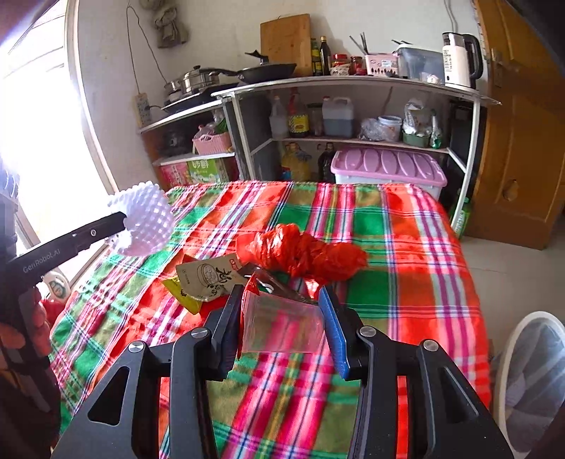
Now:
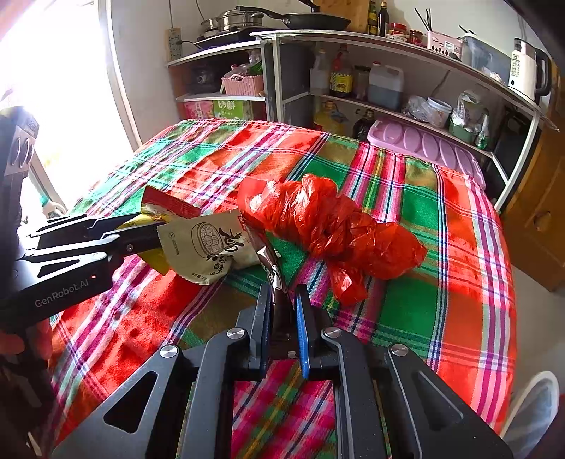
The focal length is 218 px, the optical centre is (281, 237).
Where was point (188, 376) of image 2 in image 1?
on the gripper
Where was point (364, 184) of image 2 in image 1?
[324, 217]
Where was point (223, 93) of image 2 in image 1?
[196, 153]
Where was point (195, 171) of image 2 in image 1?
[198, 231]
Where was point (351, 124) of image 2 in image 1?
[315, 160]
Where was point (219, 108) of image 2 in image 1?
[193, 168]
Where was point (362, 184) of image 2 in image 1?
[322, 217]
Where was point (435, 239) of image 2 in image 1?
[383, 241]
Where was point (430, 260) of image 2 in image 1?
[380, 256]
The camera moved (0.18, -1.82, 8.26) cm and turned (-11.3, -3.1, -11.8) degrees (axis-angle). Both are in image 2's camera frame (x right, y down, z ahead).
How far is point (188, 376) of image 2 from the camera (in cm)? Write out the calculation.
Same point in image 1: it moves with the camera, so can't triangulate
Depth by eye ≈ 6.2 cm
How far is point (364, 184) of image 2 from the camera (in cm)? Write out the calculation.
Same point in image 1: (324, 217)
Lens distortion: too large to triangulate
Depth by eye ≈ 21.4 cm
